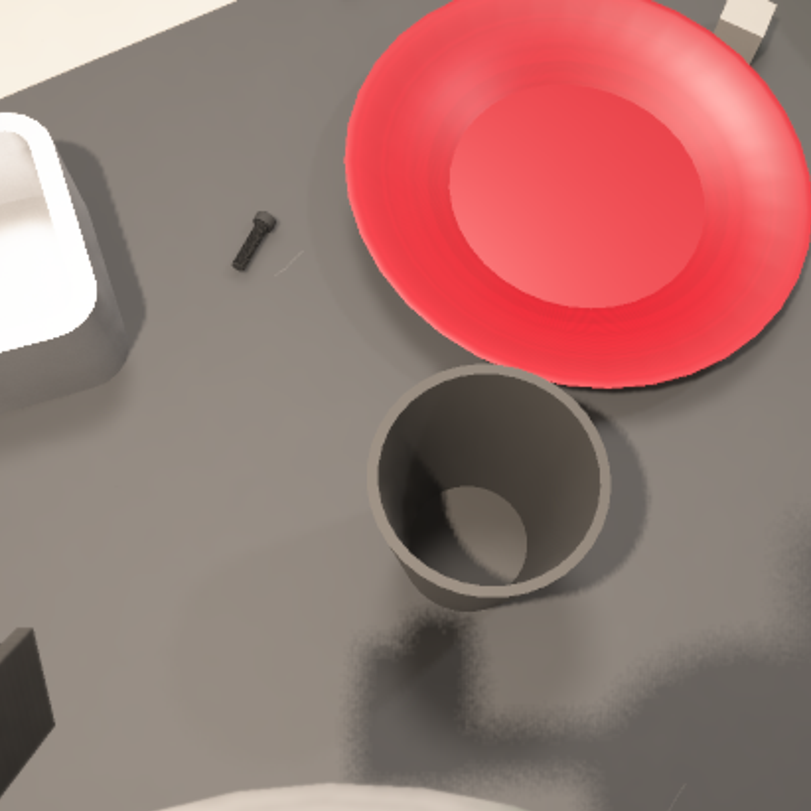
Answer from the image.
- forward reach from the fingertips to the bolt @ 253,239: 26.7 cm.
- fingertip-nearest of the block @ 744,24, the cup @ 488,484: The cup.
- forward reach from the fingertips to the plate @ 579,188: 30.4 cm.
